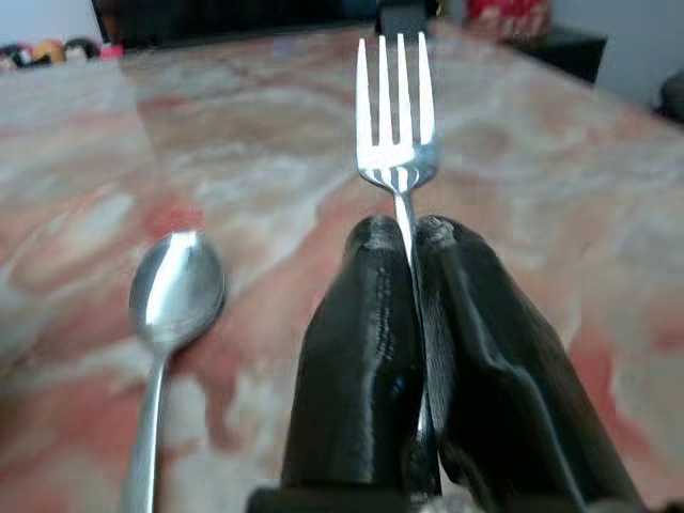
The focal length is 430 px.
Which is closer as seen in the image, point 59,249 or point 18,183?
point 59,249

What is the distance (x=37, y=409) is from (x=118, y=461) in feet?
0.149

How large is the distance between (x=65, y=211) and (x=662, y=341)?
33.4 cm

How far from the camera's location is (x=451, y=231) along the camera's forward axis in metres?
0.080

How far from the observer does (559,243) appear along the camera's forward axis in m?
0.208

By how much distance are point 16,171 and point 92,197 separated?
0.378ft

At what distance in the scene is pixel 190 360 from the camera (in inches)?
6.59

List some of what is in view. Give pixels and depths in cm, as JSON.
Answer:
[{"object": "spoon", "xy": [171, 322], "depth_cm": 16.8}, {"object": "silver fork", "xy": [397, 161], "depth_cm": 12.3}]

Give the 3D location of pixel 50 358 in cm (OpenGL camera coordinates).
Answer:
(-11.9, -4.5, -17.8)

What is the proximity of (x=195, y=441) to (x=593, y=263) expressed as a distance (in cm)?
18.2

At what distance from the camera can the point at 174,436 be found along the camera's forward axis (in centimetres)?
14.2

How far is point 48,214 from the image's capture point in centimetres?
28.4

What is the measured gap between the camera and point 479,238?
7.9cm

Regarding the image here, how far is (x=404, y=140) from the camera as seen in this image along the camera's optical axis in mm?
127

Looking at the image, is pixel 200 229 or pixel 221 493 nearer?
pixel 221 493

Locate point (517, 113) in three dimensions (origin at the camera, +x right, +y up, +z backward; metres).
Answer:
(0.151, 0.114, -0.352)

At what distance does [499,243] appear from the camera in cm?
21.1

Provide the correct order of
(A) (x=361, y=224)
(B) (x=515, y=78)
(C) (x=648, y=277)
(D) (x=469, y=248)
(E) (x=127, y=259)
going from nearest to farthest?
(D) (x=469, y=248) → (A) (x=361, y=224) → (C) (x=648, y=277) → (E) (x=127, y=259) → (B) (x=515, y=78)
